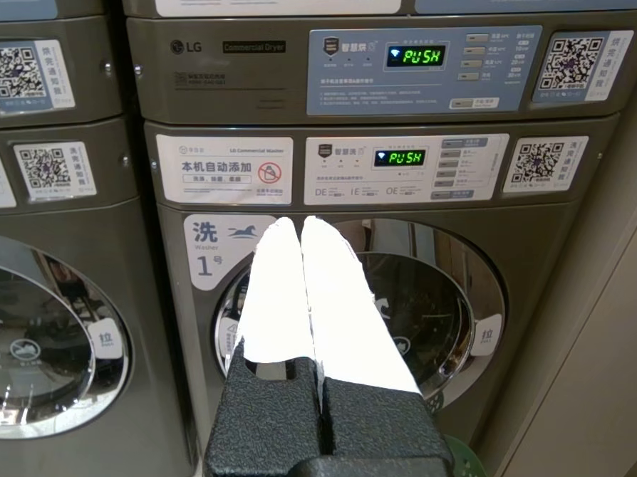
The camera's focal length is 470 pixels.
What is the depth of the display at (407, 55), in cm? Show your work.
Actual size ≈ 6.8 cm
Edges: (387, 56), (444, 55)
Size in the image = √((444 − 387)² + (56 − 55)²) = 57 px
Depth = focal length × actual size ÷ size in the image = 470 × 6.8 ÷ 57 = 56.1 cm
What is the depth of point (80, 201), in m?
0.69
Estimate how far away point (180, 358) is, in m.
0.96
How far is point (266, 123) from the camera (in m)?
0.59
